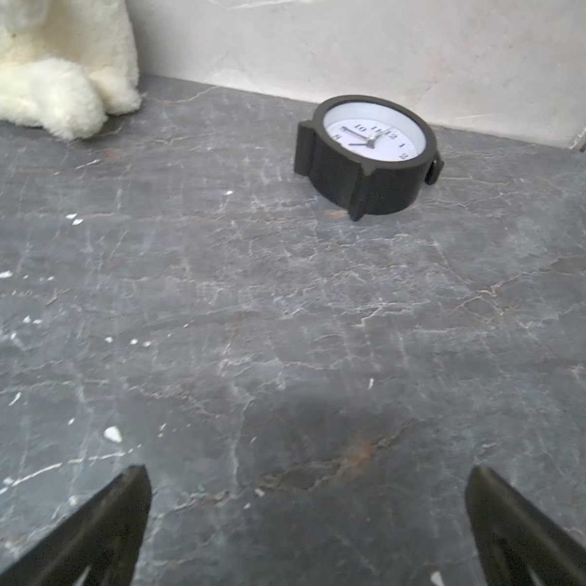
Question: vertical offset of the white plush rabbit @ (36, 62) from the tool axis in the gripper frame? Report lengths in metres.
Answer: up by 0.123 metres

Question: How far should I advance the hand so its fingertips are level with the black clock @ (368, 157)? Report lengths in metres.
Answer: 0.215 metres

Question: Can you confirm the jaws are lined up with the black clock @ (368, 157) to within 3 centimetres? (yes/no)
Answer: no

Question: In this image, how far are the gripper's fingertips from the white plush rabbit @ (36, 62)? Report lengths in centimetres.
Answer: 33.3 centimetres

